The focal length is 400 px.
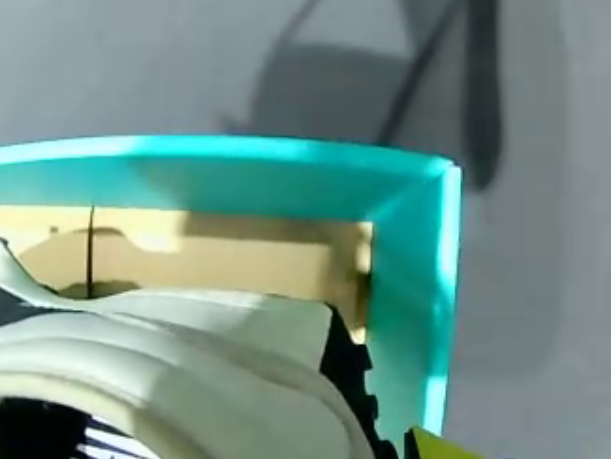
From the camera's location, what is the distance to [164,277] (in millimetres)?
274

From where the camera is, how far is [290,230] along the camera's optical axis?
27.8 centimetres

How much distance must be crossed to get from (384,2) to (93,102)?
252mm

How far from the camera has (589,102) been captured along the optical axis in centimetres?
29.6

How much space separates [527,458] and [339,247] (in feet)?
0.847

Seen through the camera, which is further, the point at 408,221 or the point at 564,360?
the point at 564,360

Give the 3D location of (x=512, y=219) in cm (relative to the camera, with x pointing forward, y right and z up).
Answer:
(28.7, 16.3, 1.2)

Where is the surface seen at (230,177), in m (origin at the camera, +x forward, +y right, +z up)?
(0.180, -0.035, 0.024)

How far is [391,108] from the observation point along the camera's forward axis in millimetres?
290

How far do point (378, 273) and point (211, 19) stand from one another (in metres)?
0.244

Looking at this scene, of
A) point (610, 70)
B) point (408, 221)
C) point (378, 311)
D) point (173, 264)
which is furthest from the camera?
point (610, 70)

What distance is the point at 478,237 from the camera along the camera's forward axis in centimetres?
28.6

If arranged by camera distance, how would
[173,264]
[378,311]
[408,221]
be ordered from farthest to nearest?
[173,264], [378,311], [408,221]

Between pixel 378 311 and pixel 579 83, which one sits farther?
pixel 579 83

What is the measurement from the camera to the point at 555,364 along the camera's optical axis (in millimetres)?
281

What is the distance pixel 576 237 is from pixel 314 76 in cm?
25.7

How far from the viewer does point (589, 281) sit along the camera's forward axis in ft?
0.938

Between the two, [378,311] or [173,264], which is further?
[173,264]

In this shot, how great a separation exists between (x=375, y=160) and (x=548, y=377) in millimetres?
272

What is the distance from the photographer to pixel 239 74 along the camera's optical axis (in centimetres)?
28.9

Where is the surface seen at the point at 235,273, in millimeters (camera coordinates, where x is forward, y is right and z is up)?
(276, -49, -30)

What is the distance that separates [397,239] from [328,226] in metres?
0.077

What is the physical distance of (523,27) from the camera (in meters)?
0.298
